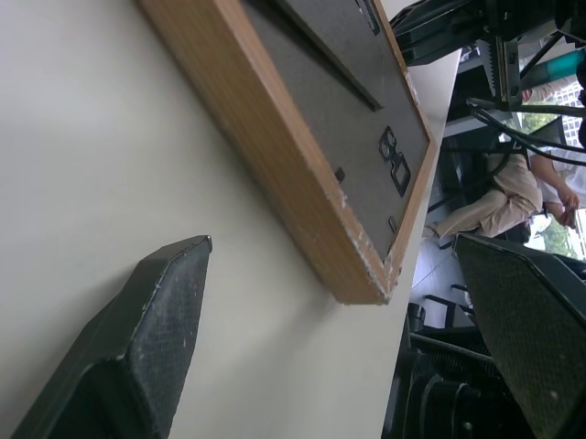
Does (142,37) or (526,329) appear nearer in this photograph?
(526,329)

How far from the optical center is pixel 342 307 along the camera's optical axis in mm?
155

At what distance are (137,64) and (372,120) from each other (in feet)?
0.34

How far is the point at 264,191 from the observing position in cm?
12.5

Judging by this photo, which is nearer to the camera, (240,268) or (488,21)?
(240,268)

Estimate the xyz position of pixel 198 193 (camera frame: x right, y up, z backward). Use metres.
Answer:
(-0.028, 0.008, -0.108)

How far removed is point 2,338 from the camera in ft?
0.23

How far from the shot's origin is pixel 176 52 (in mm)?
104

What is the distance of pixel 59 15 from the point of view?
0.09m

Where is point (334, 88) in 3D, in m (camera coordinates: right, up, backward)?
(0.016, 0.052, -0.140)

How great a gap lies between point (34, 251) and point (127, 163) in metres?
0.03

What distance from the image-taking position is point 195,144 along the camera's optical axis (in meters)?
0.11

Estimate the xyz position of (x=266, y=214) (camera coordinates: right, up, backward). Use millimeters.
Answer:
(-9, 2, -127)

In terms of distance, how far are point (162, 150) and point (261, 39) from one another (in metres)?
0.04

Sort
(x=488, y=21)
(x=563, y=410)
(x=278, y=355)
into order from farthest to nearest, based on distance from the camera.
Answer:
(x=488, y=21) > (x=278, y=355) > (x=563, y=410)

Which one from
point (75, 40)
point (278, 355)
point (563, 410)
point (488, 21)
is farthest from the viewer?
point (488, 21)

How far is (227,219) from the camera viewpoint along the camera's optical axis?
0.375 feet

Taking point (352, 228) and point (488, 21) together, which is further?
point (488, 21)

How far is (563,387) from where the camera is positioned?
6.1 centimetres

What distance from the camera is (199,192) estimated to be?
0.11 metres

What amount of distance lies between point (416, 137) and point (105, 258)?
18.6 centimetres

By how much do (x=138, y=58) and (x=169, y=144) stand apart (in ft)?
0.08

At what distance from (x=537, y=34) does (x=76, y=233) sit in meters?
0.27
